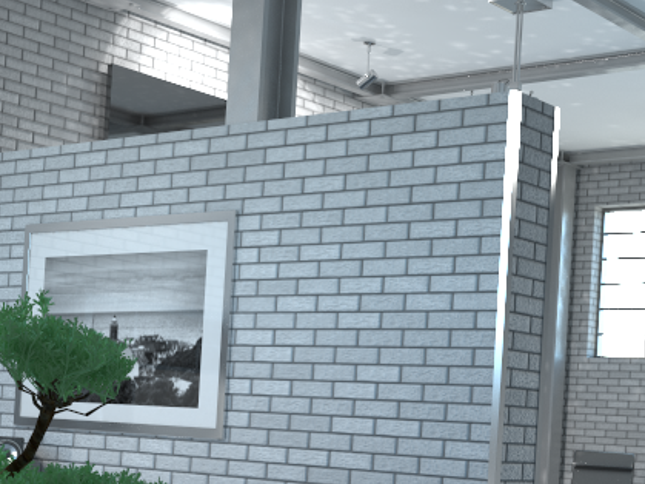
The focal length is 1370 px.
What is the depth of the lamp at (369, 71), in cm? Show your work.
Opposite edges: (373, 40), (365, 91)
True span ≈ 38.0 cm
Apparent span = sqrt((373 - 365)^2 + (91 - 40)^2) = 52 px
Distance = focal length * true span / apparent span = 1370 * 38.0 / 52 = 1001.2 cm
